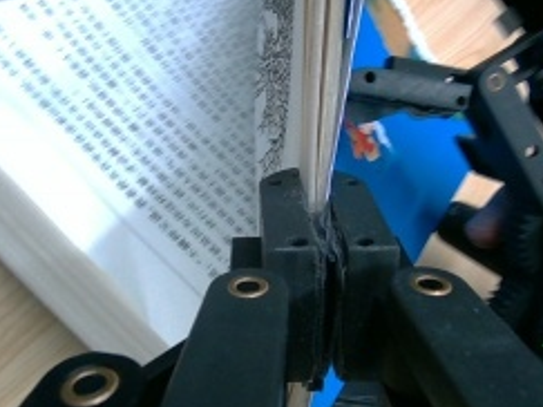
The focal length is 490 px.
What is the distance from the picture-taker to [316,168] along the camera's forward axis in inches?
3.98

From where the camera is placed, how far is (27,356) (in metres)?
0.148

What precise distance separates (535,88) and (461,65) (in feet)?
0.851

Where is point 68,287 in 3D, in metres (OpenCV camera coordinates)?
(-0.067, 0.028, 0.159)

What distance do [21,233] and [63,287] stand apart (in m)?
0.022

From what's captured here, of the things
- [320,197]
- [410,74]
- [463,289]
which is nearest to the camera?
[463,289]

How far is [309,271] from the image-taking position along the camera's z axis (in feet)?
0.270

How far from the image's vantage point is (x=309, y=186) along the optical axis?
10.2 centimetres

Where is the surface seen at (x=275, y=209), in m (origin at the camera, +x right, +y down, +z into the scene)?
(0.001, 0.001, 0.096)

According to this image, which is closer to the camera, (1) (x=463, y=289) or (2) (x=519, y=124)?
(1) (x=463, y=289)

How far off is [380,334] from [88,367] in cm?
4.8

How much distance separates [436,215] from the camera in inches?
9.40

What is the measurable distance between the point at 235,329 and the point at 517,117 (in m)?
0.116

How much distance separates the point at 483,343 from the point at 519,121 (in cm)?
10.2

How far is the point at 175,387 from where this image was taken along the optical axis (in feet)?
0.180

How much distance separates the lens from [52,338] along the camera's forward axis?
0.507 feet

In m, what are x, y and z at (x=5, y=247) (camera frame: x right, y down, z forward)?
(-0.086, 0.014, 0.156)

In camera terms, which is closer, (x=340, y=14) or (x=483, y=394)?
(x=483, y=394)

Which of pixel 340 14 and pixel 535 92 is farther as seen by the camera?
pixel 535 92

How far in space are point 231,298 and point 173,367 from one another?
0.043 feet

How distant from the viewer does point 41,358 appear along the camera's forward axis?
150 mm

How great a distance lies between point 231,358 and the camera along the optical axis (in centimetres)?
6.0

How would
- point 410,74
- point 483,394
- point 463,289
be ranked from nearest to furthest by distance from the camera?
point 483,394 → point 463,289 → point 410,74
